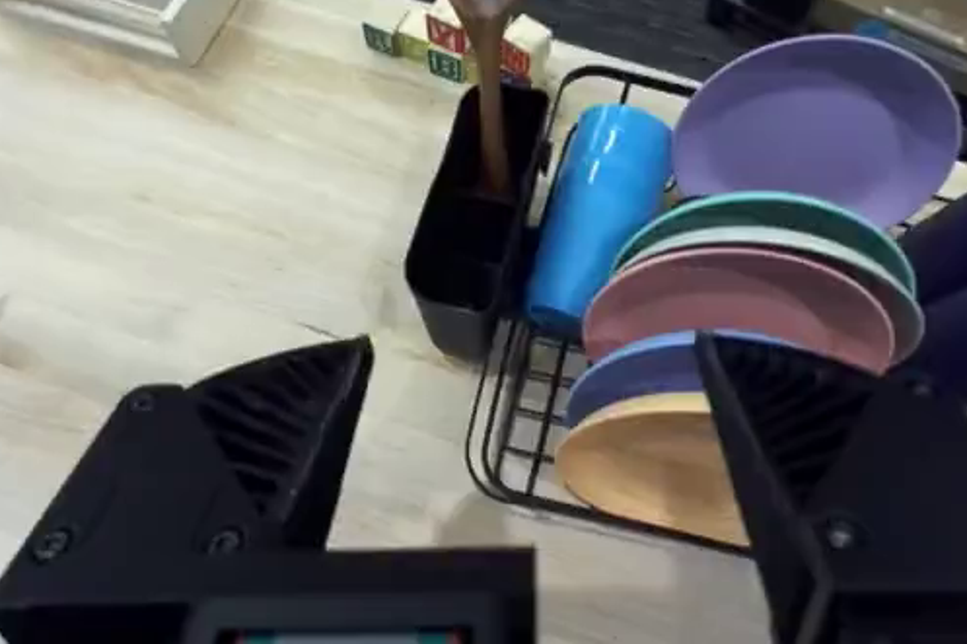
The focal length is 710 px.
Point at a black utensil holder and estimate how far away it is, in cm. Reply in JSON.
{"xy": [462, 261], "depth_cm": 50.7}
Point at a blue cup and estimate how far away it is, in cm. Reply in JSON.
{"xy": [617, 158], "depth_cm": 46.8}
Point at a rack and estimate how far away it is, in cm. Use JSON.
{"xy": [536, 362], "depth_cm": 50.1}
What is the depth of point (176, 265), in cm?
51.7
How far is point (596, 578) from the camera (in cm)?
44.8
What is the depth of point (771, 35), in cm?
176.8
